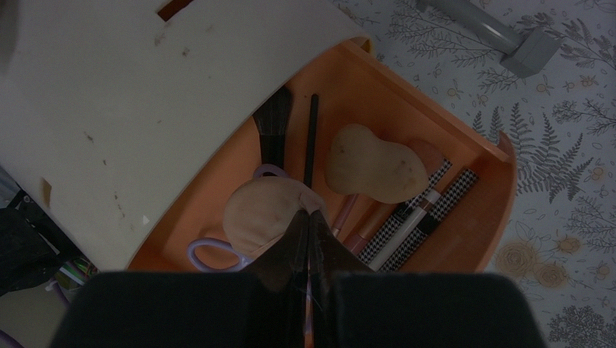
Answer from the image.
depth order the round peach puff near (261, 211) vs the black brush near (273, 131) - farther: The black brush
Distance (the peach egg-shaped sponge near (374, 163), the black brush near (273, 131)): 6.4 centimetres
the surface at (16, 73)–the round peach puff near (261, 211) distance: 12.3 centimetres
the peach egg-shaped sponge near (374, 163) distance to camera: 15.7 centimetres
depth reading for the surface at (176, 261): 21.6 centimetres
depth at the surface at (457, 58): 33.3 centimetres
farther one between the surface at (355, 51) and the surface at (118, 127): The surface at (355, 51)
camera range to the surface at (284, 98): 18.1 centimetres
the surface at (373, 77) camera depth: 17.9 centimetres
